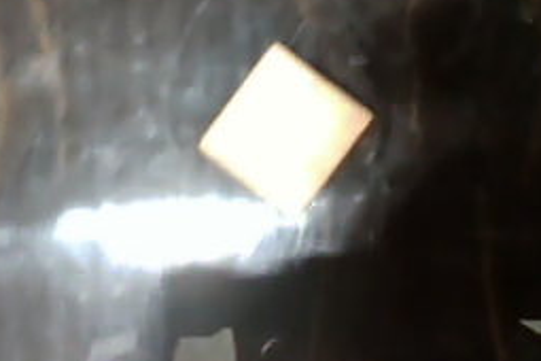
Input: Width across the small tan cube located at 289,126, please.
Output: 29 mm.
